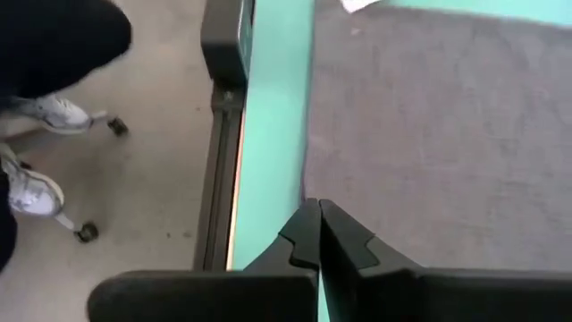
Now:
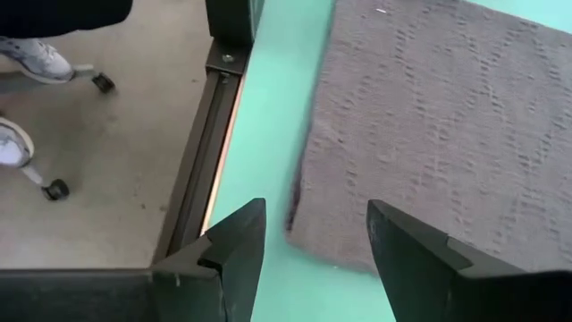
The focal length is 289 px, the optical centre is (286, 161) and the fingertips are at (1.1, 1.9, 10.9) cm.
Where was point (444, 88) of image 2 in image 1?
[421, 90]
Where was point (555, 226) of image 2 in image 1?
[540, 198]
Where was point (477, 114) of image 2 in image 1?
[455, 107]
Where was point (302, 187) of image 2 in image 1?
[306, 197]
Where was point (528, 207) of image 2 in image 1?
[512, 185]
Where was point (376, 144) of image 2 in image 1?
[367, 149]
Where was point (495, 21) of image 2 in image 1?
[460, 20]
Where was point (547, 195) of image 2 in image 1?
[530, 171]
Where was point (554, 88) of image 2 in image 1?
[523, 73]
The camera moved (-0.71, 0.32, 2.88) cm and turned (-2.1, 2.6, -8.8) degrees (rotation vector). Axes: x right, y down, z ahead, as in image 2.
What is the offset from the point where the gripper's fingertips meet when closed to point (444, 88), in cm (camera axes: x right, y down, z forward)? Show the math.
Match in image 1: (421, 90)
Lens distortion: small
Corrected for the turn = (421, 90) rotated by (2.1, -2.6, 8.8) degrees = (416, 101)
Shift in x = 416 - 444 = -28 px
Pixels from centre = 416 - 286 = 130 px
Depth = (focal length × move right - pixels from centre × move ahead) / shift = (289 × (-0.71) - 130 × 2.88) / (-28) = (-205.19 - 374.4) / (-28) = -579.59 / (-28) = 20.7 cm
Right of the camera = (x - centre x) × depth / focal length = (444 - 286) × 20.7 / 289 = 11.3 cm
Down from the camera = (y - centre y) × depth / focal length = (88 - 161) × 20.7 / 289 = -5.2 cm
Offset = (right, down, depth) - fingertips = (11.3, -5.2, 20.7) - (1.1, 1.9, 10.9) = (10.2, -7.1, 9.8) cm
Would the fingertips close on that exact spot? no
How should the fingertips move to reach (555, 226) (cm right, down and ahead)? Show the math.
Match in image 1: (540, 198)
Lens distortion: small
Corrected for the turn = (540, 198) rotated by (2.1, -2.6, 8.8) degrees = (509, 222)
Shift in x = 509 - 555 = -46 px
Pixels from centre = 509 - 286 = 223 px
Depth = (focal length × move right - pixels from centre × move ahead) / shift = (289 × (-0.71) - 223 × 2.88) / (-46) = (-205.19 - 642.24) / (-46) = -847.43 / (-46) = 18.4 cm
Right of the camera ≈ 17.4 cm
Down from the camera ≈ 4.2 cm
Offset = (right, down, depth) - fingertips = (17.4, 4.2, 18.4) - (1.1, 1.9, 10.9) = (16.3, 2.3, 7.5) cm
Would the fingertips close on that exact spot? no
